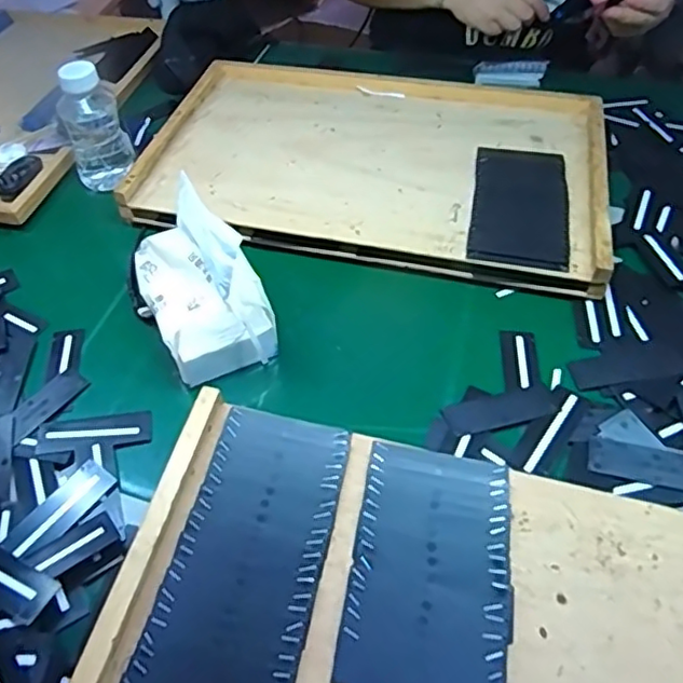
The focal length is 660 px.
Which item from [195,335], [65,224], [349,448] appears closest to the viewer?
[349,448]

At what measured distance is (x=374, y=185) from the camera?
0.71 metres

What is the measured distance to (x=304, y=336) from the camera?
25.10 inches

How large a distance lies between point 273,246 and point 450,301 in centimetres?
18.7

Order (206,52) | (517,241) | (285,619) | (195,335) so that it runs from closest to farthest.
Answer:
(285,619)
(195,335)
(517,241)
(206,52)

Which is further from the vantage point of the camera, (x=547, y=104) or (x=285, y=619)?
(x=547, y=104)

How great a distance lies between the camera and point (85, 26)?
100.0 centimetres

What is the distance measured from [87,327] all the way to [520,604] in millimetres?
436

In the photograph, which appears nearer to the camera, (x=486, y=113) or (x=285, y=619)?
(x=285, y=619)

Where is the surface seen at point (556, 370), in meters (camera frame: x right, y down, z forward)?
(0.183, 0.021, 0.597)

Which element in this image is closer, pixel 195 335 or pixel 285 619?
pixel 285 619

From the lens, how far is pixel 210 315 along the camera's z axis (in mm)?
543

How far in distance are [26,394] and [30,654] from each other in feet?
0.72

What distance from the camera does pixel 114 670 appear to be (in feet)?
1.28

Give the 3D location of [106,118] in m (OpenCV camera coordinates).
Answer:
(-0.272, -0.258, 0.715)

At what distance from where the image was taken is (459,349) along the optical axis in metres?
0.61

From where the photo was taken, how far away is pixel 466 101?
2.695ft

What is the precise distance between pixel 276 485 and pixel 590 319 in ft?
1.12

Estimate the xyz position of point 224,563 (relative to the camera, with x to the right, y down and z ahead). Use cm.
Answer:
(-7.5, 13.7, 43.2)

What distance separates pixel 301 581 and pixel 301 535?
0.03 meters

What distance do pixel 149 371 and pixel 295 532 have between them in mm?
237

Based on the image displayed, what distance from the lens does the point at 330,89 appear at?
84.5 centimetres

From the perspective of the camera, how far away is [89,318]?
632 millimetres
